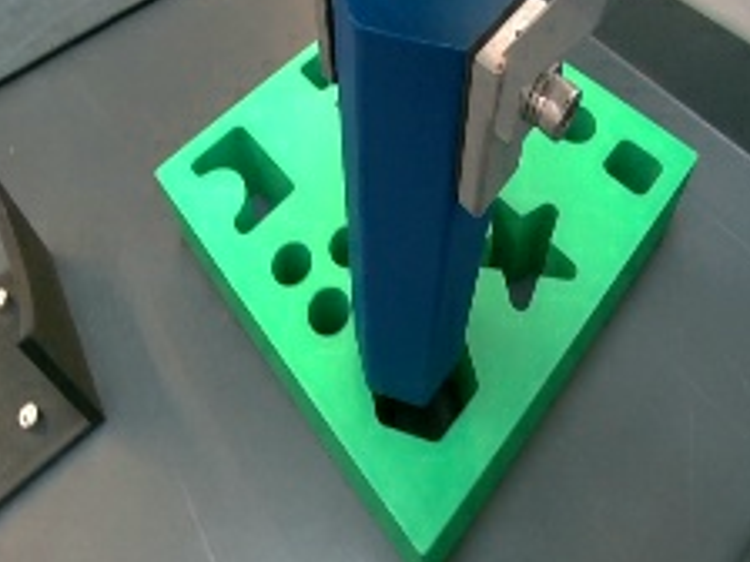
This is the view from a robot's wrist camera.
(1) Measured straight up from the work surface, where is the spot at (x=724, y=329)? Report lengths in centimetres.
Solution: About 0.0 centimeters.
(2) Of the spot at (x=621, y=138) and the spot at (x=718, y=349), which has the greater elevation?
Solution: The spot at (x=621, y=138).
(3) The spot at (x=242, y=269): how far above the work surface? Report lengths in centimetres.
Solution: About 4.9 centimeters.
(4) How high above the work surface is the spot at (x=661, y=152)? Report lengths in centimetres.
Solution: About 4.9 centimeters.
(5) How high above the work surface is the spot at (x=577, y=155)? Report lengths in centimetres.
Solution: About 4.9 centimeters.
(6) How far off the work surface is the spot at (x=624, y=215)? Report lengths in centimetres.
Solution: About 4.9 centimeters.
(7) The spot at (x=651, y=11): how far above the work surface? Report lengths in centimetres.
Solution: About 3.5 centimeters.
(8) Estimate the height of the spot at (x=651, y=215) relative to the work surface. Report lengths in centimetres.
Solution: About 4.9 centimeters.
